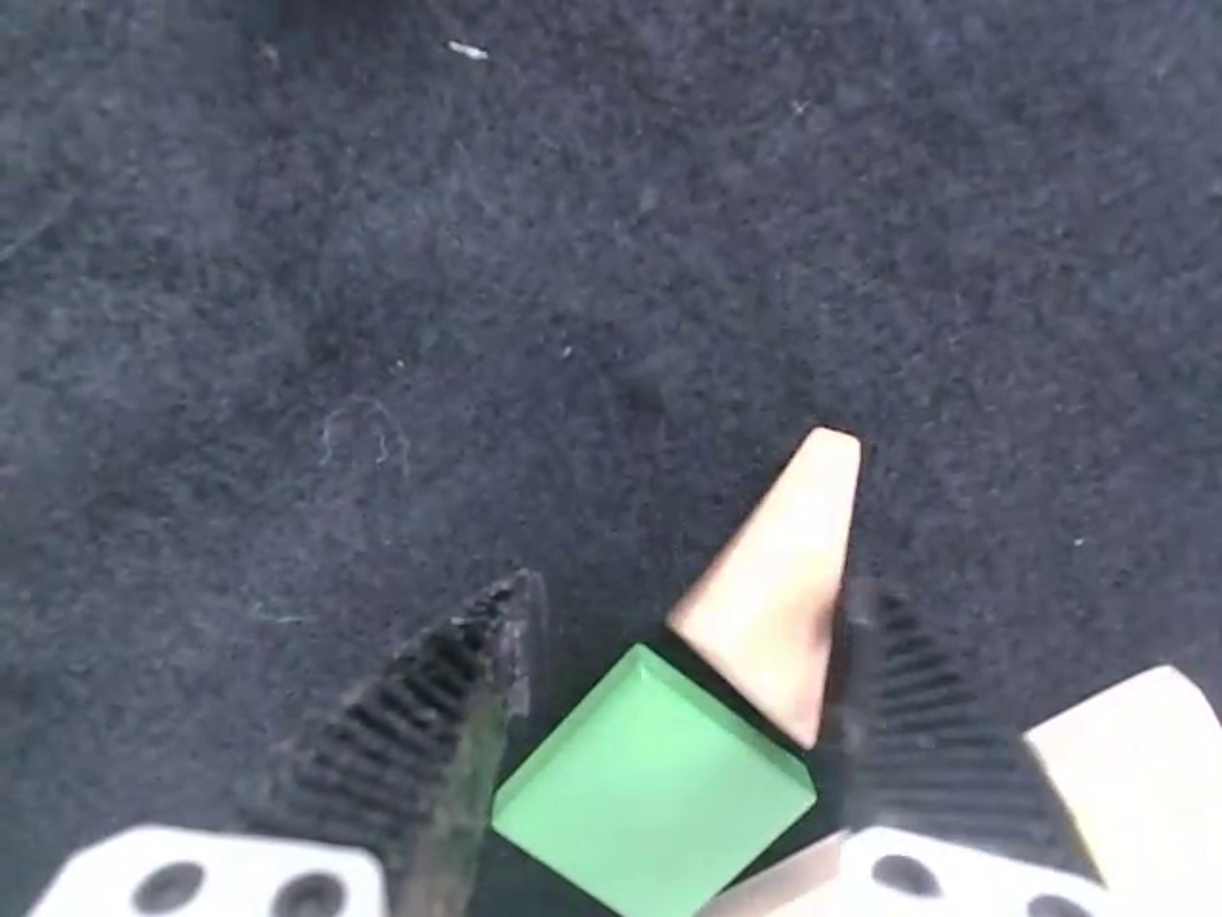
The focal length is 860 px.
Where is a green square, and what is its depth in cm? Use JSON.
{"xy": [650, 774], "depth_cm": 12.8}
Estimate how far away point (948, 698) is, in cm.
9.8
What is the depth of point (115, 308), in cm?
12.2
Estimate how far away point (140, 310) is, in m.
0.12
